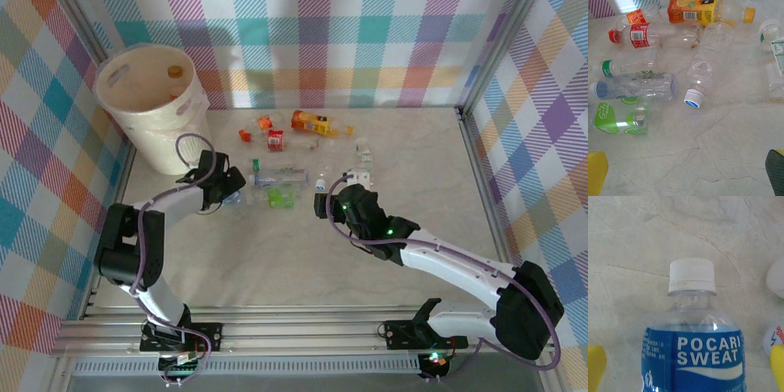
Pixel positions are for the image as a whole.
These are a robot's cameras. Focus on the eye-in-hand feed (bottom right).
Q1. how much distance between gripper fingers and the Pocari Sweat bottle @ <692, 358>
A: 3.4cm
B: 1.6cm
A1. B

